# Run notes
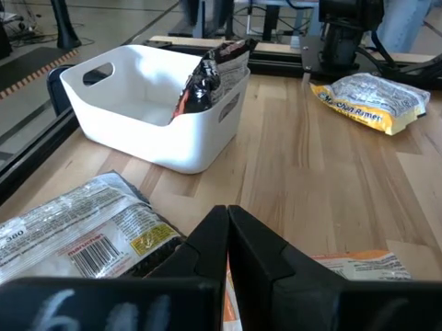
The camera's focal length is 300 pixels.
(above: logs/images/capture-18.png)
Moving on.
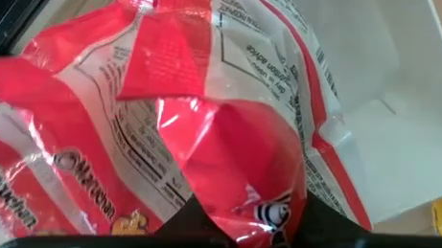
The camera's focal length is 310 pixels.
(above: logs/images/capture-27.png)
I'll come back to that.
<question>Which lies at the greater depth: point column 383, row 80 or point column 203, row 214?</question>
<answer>Point column 383, row 80.</answer>
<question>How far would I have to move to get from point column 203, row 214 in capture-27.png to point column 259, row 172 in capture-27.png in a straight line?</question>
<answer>About 1.5 centimeters.</answer>
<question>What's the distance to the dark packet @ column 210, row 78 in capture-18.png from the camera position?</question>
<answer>About 29.4 centimeters.</answer>
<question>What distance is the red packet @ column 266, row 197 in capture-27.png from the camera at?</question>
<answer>About 6.7 centimeters.</answer>
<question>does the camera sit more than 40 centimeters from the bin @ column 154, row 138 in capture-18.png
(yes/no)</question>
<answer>No.</answer>
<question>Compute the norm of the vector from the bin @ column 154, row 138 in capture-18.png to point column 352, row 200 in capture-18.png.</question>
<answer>About 21.3 centimeters.</answer>
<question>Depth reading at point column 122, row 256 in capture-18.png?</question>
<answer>About 22.1 centimeters.</answer>
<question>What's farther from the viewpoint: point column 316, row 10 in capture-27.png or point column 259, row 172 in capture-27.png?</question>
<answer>Point column 316, row 10 in capture-27.png.</answer>
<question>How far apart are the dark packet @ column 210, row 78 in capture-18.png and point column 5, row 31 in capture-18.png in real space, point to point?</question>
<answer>About 374.1 centimeters.</answer>
